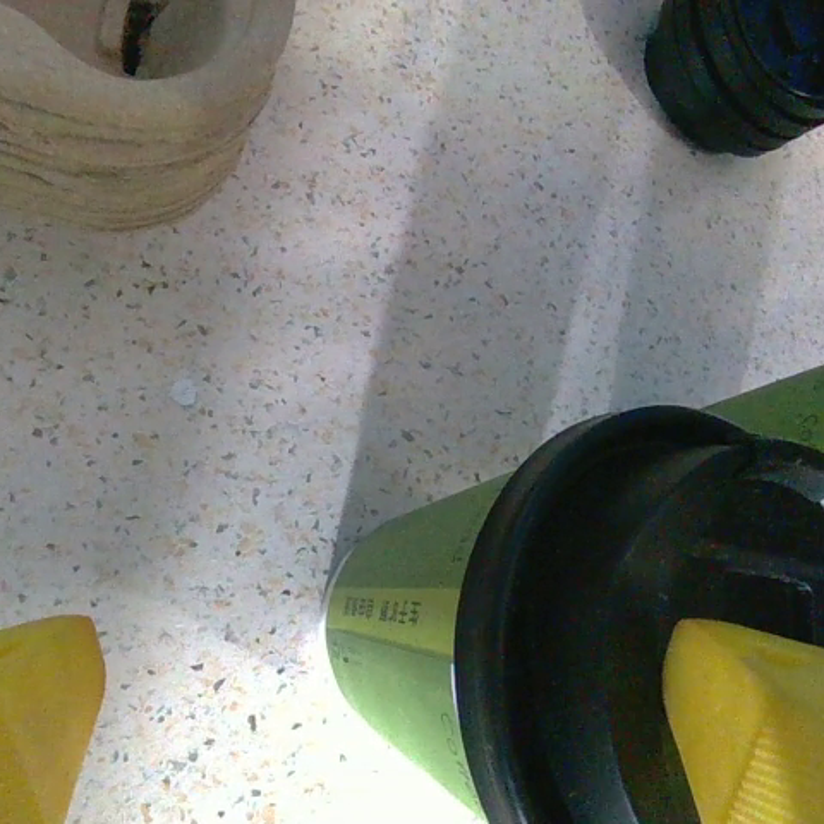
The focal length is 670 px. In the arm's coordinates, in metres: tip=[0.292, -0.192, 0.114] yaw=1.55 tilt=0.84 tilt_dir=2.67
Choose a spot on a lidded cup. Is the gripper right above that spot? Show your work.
Lidded cup: pixel (414, 601)
Going straight down, the gripper lands at: (218, 622)
Gap right in the picture ≈ 0.019 m
Gap up in the picture ≈ 0.007 m
Picture right, in the arm's axes = (cos(yaw), sin(yaw)) = (cos(1.55), sin(1.55)) = (0.021, 1.000)
Picture up, in the arm's axes = (-sin(yaw), cos(yaw)) = (-1.000, 0.021)
Move = gap right · picture right + gap up · picture up = 0.019 · (0.021, 1.000) + 0.007 · (-1.000, 0.021) = (-0.007, 0.019) m
New position = tip + move = (0.292, -0.192) + (-0.007, 0.019) = (0.285, -0.173) m
Length of the move = √((-0.007)² + 0.019²) = 0.02025 m
Lined up (within 0.02 m)? 0.02025 ≥ 0.02, so no
